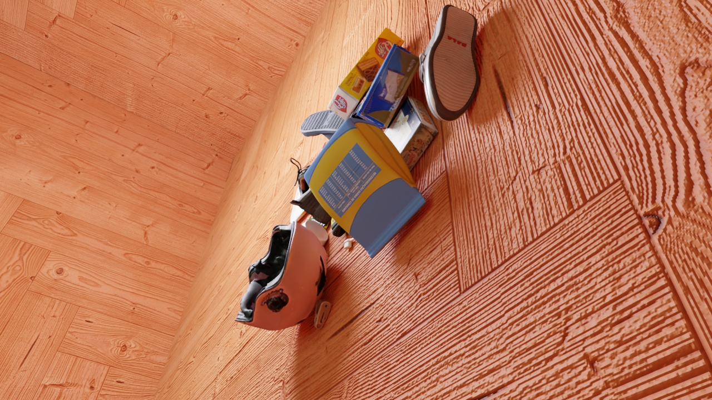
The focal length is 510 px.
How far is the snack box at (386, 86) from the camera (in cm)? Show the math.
Edge pixels: (408, 51), (368, 121)
True size across the line of sight ≈ 17.6 cm
Apparent size = √((408 - 368)² + (121 - 51)²) = 81 px
Distance = focal length · true size / apparent size = 510 · 17.6 / 81 = 110.8 cm
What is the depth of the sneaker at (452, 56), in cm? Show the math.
Edge pixels: (449, 5), (449, 121)
True size across the line of sight ≈ 21.3 cm
Apparent size = 121 - 5 = 116 px
Distance = focal length · true size / apparent size = 510 · 21.3 / 116 = 93.6 cm
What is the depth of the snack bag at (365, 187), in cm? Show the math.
Edge pixels: (327, 141), (407, 222)
True size across the line of sight ≈ 20.3 cm
Apparent size = √((407 - 327)² + (222 - 141)²) = 114 px
Distance = focal length · true size / apparent size = 510 · 20.3 / 114 = 90.8 cm
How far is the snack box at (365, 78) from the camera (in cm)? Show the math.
Edge pixels: (393, 32), (335, 112)
True size across the line of sight ≈ 24.7 cm
Apparent size = √((393 - 335)² + (112 - 32)²) = 99 px
Distance = focal length · true size / apparent size = 510 · 24.7 / 99 = 127.2 cm
